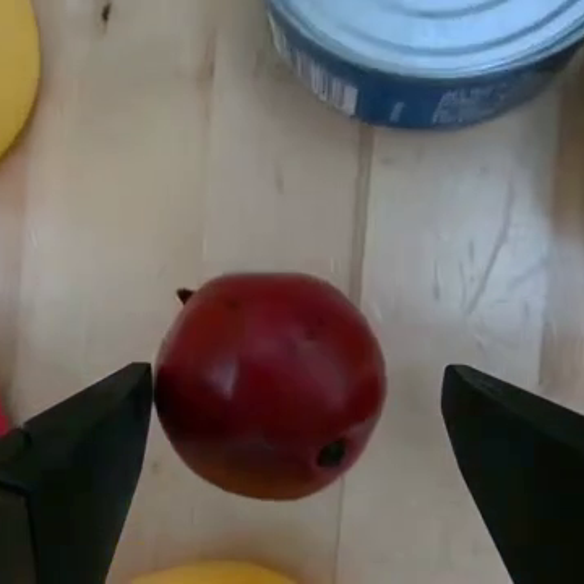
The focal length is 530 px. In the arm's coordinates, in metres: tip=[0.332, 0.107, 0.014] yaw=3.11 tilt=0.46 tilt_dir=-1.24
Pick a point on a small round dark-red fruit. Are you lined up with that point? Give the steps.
Small round dark-red fruit: pixel (270, 383)
Spot straight below the gripper: (300, 385)
Gap right in the picture ≈ -0.003 m
Gap up in the picture ≈ 0.002 m
Picture right, in the arm's axes = (cos(yaw), sin(yaw)) = (cos(3.11), sin(3.11)) = (-1.000, 0.032)
Picture up, in the arm's axes = (-sin(yaw), cos(yaw)) = (-0.032, -1.000)
Move = gap right × picture right + gap up × picture up = -0.003 × (-1.000, 0.032) + 0.002 × (-0.032, -1.000) = (0.003, -0.002) m
Goal = tip + move = (0.332, 0.107) + (0.003, -0.002) = (0.335, 0.105) m
Length of the move = √(0.003² + (-0.002)²) = 0.004 m
Lined up (within 0.02 m)? 0.004 < 0.02, so yes
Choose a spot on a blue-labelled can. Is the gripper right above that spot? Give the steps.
Blue-labelled can: pixel (443, 57)
Spot straight below the gripper: (300, 385)
Gap right in the picture ≈ 0.029 m
Gap up in the picture ≈ 0.066 m
Picture right, in the arm's axes = (cos(yaw), sin(yaw)) = (cos(3.11), sin(3.11)) = (-1.000, 0.032)
Picture up, in the arm's axes = (-sin(yaw), cos(yaw)) = (-0.032, -1.000)
Move = gap right × picture right + gap up × picture up = 0.029 × (-1.000, 0.032) + 0.066 × (-0.032, -1.000) = (-0.031, -0.065) m
Goal = tip + move = (0.332, 0.107) + (-0.031, -0.065) = (0.301, 0.042) m
Length of the move = √((-0.031)² + (-0.065)²) = 0.072 m
Lined up (within 0.02 m)? 0.072 ≥ 0.02, so no
